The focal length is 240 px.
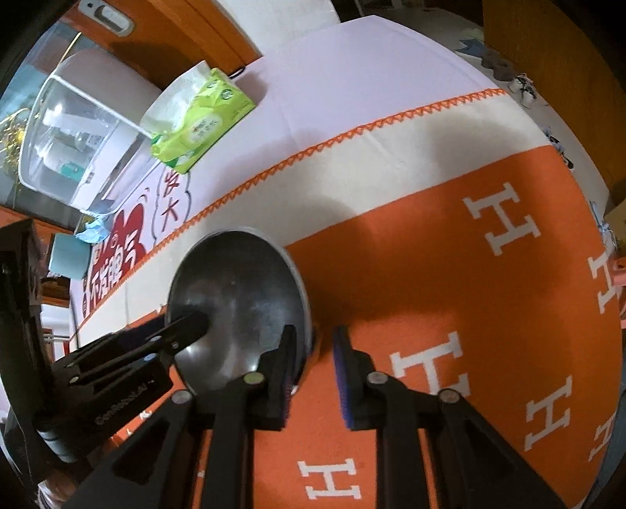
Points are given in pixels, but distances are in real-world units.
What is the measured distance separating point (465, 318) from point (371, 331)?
0.202 ft

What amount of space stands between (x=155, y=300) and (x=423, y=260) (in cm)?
28.2

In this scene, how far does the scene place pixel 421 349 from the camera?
13.2 cm

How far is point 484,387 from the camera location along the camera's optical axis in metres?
0.109

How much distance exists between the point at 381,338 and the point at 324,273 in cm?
5.8

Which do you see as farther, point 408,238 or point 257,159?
point 257,159

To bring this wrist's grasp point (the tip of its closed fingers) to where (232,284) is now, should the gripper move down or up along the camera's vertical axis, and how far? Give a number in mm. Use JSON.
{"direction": "up", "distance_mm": 27}

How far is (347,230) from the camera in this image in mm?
165

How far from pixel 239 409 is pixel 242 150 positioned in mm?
247

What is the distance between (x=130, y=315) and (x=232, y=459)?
0.328m

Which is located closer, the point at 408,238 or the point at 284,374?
the point at 284,374

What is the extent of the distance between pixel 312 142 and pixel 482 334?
0.202m

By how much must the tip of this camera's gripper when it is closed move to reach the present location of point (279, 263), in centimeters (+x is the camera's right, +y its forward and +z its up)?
(-2.0, 0.0, 4.0)

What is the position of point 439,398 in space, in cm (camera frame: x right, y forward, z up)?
(4.3, 6.6, -4.5)

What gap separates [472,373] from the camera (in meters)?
0.115

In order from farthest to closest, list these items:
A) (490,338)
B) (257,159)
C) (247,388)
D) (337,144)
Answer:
(257,159), (337,144), (490,338), (247,388)

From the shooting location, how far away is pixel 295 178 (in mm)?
192

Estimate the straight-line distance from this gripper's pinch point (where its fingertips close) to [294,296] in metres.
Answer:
0.025

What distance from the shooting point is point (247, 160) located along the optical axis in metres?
0.221

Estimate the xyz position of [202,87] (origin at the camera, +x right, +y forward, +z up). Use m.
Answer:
(-0.136, 0.206, 0.222)

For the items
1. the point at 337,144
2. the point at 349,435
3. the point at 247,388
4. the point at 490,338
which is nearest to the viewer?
the point at 247,388

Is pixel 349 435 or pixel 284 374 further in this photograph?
pixel 349 435

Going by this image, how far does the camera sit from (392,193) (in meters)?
0.157

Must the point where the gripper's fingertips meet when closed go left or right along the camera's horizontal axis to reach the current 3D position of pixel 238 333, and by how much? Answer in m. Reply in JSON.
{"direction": "left", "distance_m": 0.051}

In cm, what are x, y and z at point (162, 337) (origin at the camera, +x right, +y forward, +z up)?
(-9.2, 12.0, -4.1)

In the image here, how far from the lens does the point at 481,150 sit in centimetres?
13.4

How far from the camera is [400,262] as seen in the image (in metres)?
0.147
